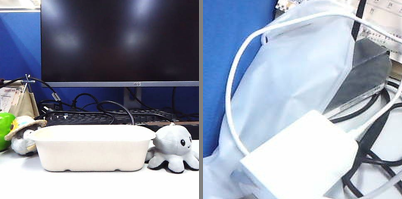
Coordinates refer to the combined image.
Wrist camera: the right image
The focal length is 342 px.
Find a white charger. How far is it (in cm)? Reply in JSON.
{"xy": [297, 163], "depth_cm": 21.1}
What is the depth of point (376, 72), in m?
0.304
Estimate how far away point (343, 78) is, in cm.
27.6
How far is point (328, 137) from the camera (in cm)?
22.7
